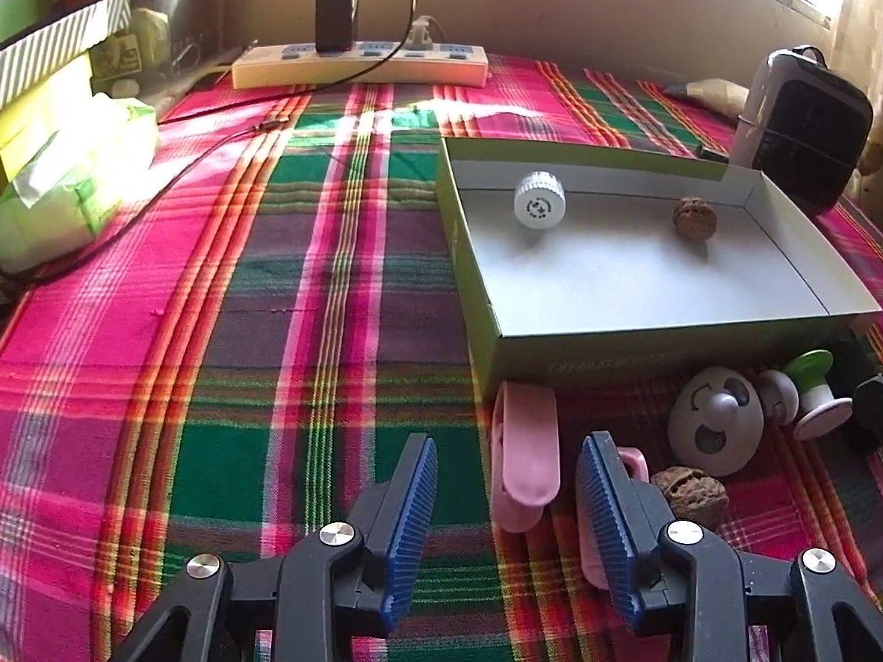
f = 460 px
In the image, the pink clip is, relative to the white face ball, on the left.
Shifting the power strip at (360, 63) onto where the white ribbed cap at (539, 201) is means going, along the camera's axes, 15.3 cm right, 18.1 cm down and 13.0 cm back.
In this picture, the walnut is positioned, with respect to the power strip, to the right.
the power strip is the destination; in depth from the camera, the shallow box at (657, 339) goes farther
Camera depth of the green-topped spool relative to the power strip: closer.
